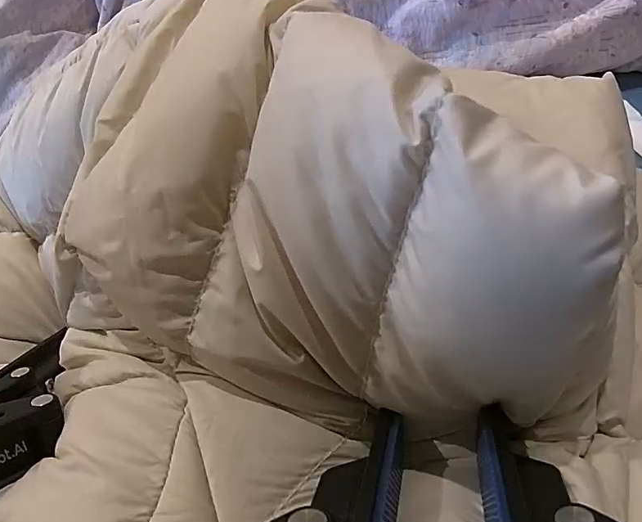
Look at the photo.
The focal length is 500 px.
Depth check: is the surface at 556,470 in front of the surface at 145,339 from the camera's point of view?
yep
Checking: how far is the surface at 433,381 from my camera right now? Tell me briefly.
The surface at 433,381 appears at a camera distance of 97mm.
How far back from the lens is the surface at 138,68? Tell me briefly.
From the lens, the surface at 138,68 is about 120mm away.
Tell me the distance from the viewpoint to the surface at 24,385. Tell me briefly.
Seen from the camera, the surface at 24,385 lies at a depth of 127mm.
Let me know the depth of the surface at 93,473. Tell me briefly.
The range from the camera to the surface at 93,473 is 99mm.
Let me check the distance from the surface at 556,470 to the surface at 433,381. Tell me briefly.
The distance from the surface at 556,470 to the surface at 433,381 is 31mm.
I need the actual distance from the surface at 93,473 to the surface at 574,268, not the on-screen one. Tell me briefly.
The surface at 93,473 and the surface at 574,268 are 108mm apart.
distance camera the surface at 574,268
Tell me briefly.
Looking through the camera, the surface at 574,268 is about 76mm away.
